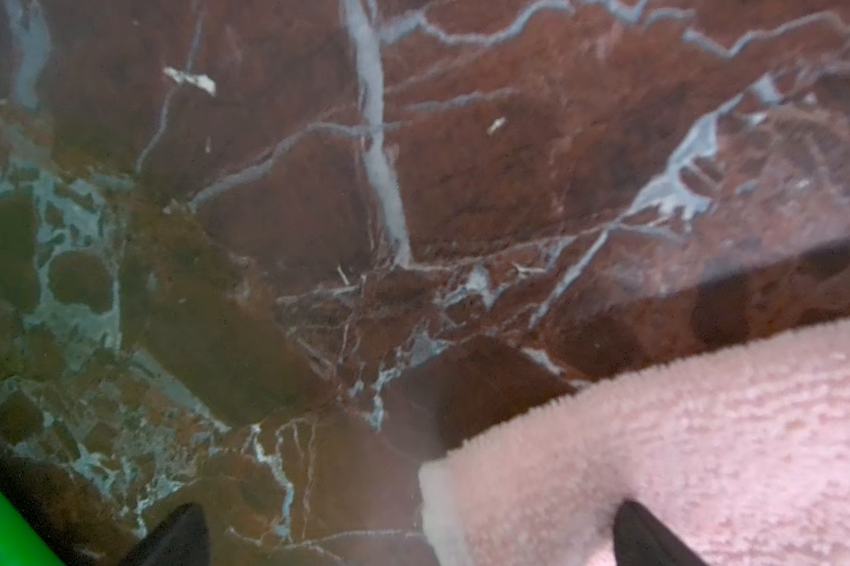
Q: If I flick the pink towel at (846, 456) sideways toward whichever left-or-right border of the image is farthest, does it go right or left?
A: left
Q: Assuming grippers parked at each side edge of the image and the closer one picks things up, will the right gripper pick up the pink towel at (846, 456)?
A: yes
